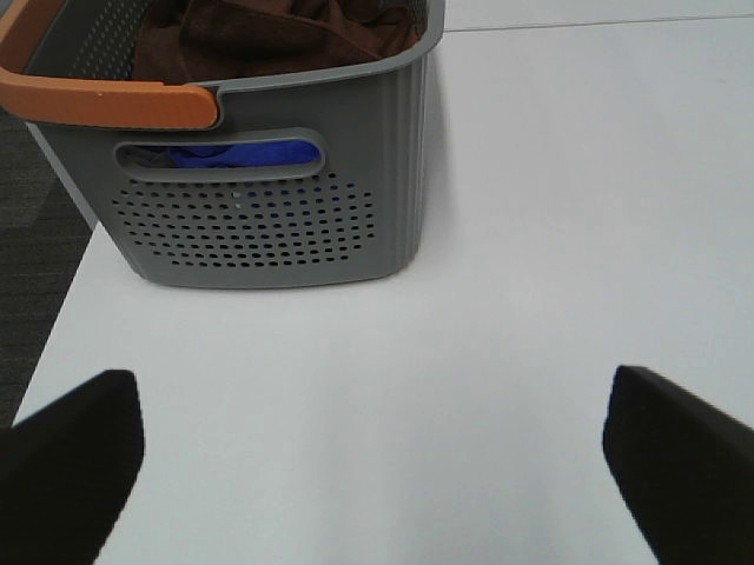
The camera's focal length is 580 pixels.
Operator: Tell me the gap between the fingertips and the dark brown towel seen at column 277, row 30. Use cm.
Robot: 40.7 centimetres
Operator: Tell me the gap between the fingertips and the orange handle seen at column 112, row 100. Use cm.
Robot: 25.1 centimetres
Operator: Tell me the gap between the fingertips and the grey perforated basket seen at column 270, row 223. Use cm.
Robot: 27.8 centimetres
